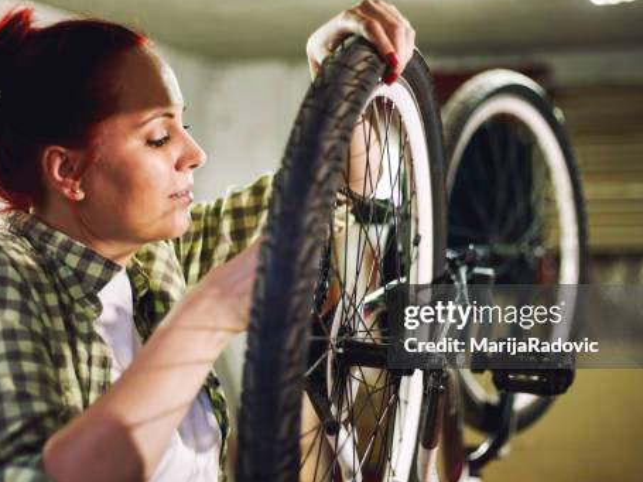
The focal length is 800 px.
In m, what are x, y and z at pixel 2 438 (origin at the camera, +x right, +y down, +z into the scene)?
(-0.27, 0.17, 0.67)

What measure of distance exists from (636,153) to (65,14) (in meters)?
3.35

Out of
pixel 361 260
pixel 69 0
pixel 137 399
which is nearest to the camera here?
pixel 137 399

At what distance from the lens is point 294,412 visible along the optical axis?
0.68 metres

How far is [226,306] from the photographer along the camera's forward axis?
0.72 m

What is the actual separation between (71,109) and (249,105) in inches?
189

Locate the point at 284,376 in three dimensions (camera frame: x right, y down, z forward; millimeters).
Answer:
(-30, 111, 654)

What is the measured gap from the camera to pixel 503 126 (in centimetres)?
493

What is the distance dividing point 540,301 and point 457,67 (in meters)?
4.14

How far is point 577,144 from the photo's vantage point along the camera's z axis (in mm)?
4884

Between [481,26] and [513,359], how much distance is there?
11.5 feet

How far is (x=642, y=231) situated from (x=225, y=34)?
2716mm

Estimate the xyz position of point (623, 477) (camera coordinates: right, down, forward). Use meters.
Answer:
(0.84, 0.65, 2.23)

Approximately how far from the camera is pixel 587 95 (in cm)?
488

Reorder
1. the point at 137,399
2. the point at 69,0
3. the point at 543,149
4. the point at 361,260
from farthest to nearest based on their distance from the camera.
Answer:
the point at 69,0 → the point at 543,149 → the point at 361,260 → the point at 137,399

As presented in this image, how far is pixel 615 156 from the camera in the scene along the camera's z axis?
4.83m

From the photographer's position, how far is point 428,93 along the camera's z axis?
1.14m

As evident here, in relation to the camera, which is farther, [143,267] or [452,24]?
[452,24]

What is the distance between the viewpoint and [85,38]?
89cm

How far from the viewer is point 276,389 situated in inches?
25.7

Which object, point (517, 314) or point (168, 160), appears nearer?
point (168, 160)

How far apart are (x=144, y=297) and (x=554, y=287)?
0.74m
